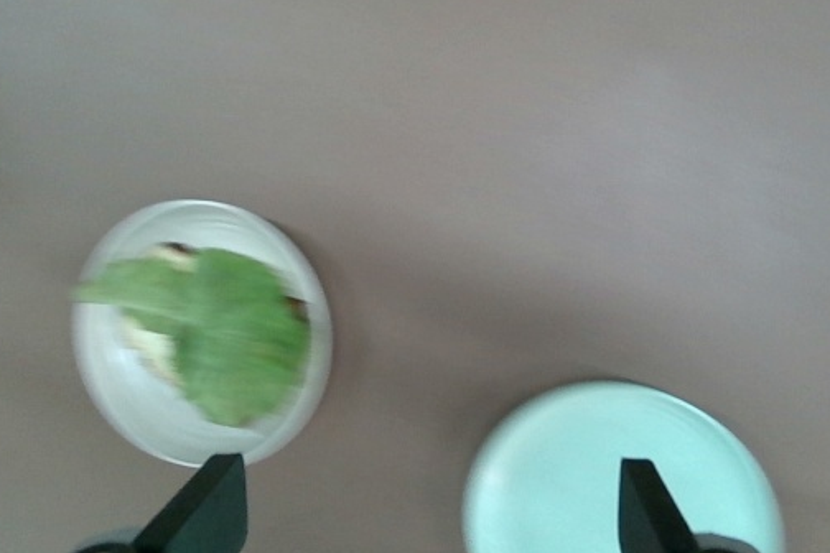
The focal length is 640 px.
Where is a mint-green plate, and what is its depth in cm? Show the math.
Location: (539, 512)
Endpoints: (467, 546), (751, 456)
Apparent size = √((751 - 467)² + (546 - 456)²) = 298 px
Real size ≈ 19.8 cm
Depth = focal length × real size / apparent size = 640 × 19.8 / 298 = 42.5 cm
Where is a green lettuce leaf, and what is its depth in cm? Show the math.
Location: (239, 339)
Endpoints: (145, 258), (290, 390)
Apparent size = √((290 - 145)² + (390 - 258)²) = 196 px
Real size ≈ 14.8 cm
Depth = focal length × real size / apparent size = 640 × 14.8 / 196 = 48.3 cm
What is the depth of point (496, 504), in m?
0.44
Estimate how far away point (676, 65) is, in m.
0.43
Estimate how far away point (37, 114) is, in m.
0.51
